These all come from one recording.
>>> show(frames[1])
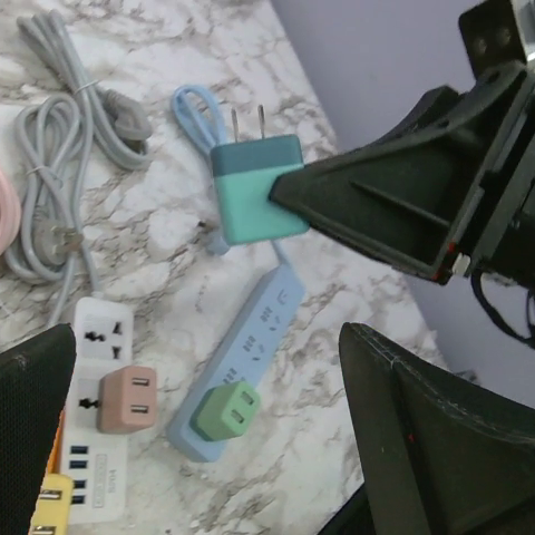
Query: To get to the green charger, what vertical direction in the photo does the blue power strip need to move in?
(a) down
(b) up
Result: b
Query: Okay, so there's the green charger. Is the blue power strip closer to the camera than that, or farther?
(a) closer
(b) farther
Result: b
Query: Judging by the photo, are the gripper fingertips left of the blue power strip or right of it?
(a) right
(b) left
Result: b
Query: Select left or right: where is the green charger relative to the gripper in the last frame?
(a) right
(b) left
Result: a
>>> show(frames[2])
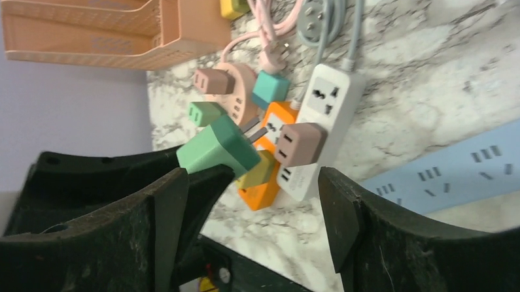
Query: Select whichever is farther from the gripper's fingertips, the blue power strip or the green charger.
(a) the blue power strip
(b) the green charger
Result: a
